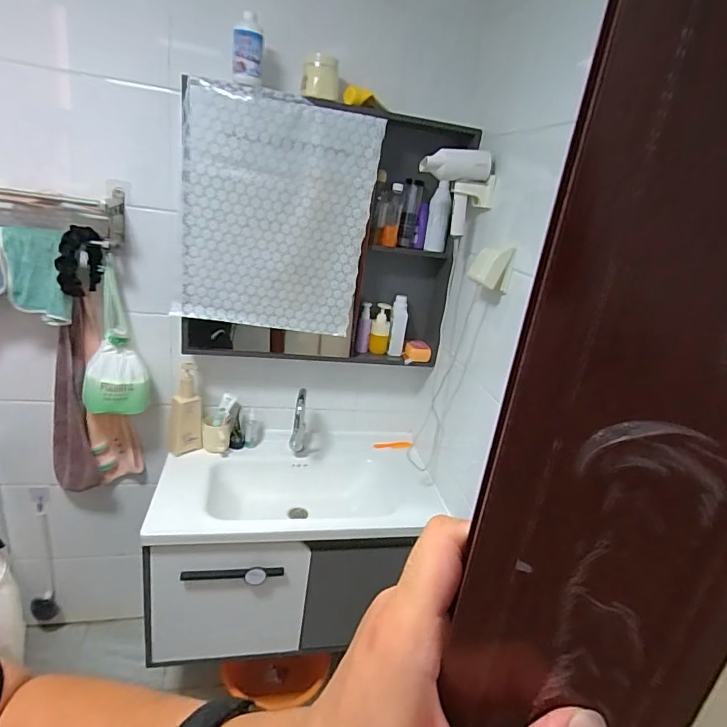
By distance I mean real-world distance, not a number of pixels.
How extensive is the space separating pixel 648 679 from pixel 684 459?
0.08 meters

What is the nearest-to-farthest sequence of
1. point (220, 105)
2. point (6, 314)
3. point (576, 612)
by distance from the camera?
point (576, 612)
point (220, 105)
point (6, 314)

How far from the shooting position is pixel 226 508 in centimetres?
140.2

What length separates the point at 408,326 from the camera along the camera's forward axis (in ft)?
4.82

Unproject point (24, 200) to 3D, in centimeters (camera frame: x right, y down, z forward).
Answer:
(-80.9, -39.0, 111.3)

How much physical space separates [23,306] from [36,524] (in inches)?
29.84

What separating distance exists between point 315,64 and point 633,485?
1208 mm

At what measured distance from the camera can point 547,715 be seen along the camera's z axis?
157mm

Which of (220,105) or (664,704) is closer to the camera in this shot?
(664,704)

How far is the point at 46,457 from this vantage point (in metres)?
1.46

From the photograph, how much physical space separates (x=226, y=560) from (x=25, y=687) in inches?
36.75

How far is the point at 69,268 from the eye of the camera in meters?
1.12

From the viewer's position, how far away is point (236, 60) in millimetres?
1047

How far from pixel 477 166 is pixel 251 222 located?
57.9 cm

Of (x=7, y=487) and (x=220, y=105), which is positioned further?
(x=7, y=487)

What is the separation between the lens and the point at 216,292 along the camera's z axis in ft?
4.10

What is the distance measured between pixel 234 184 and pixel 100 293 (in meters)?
0.47

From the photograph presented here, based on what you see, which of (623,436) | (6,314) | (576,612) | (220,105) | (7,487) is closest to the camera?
(623,436)

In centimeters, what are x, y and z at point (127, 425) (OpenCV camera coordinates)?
(-71.6, 19.0, 141.6)

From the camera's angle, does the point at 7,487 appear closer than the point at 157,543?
No

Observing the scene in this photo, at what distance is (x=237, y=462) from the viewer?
1.44 m

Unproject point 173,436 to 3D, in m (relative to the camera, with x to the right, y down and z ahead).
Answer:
(-0.557, 0.213, 1.368)

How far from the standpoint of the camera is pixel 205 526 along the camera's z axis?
3.709 ft
